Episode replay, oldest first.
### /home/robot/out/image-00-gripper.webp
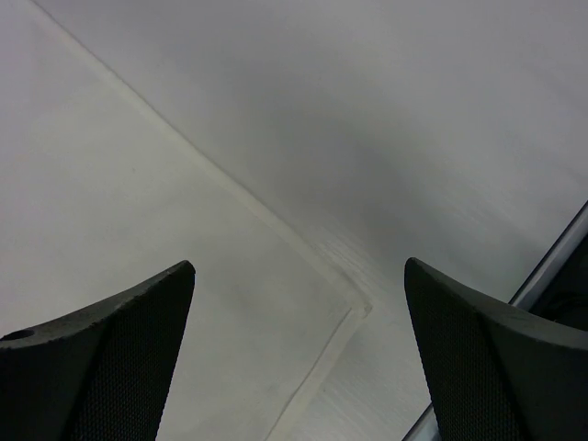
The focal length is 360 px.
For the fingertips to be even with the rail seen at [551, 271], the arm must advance 0.042m.
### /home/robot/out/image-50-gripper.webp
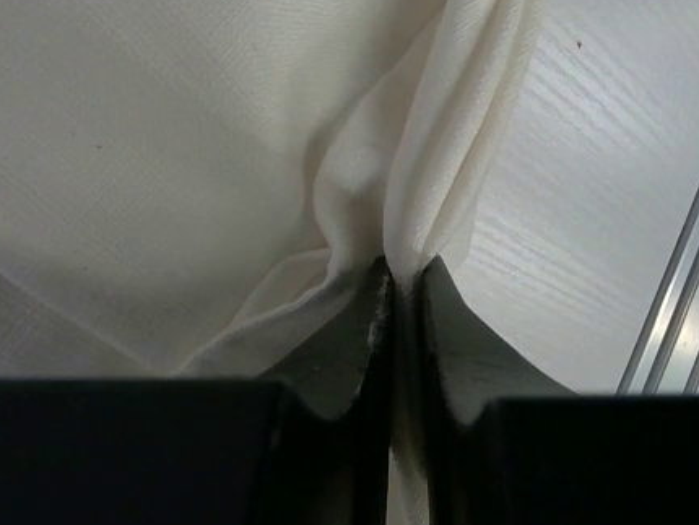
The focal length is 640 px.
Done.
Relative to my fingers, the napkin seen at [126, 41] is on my left.
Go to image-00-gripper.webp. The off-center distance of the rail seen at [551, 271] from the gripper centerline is 0.167m right.
